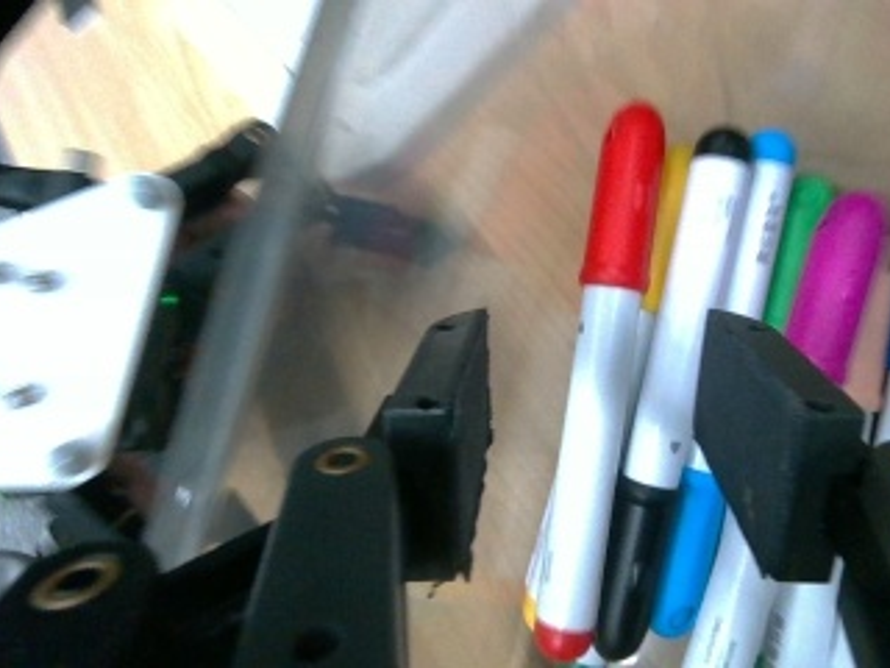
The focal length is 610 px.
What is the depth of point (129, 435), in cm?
15.5
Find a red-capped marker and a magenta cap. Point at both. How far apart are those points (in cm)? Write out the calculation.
Red-capped marker: pixel (571, 549), depth ≈ 15.4 cm
Magenta cap: pixel (855, 226), depth ≈ 14.6 cm
Gap across the image ≈ 10.6 cm
Depth gap = 15.4 − 14.6 = 0.8 cm
Distance = √(gap across the image² + depth gap²) = √(10.6² + 0.8²) = 10.6 cm
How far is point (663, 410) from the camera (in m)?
0.155
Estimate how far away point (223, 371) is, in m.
0.176
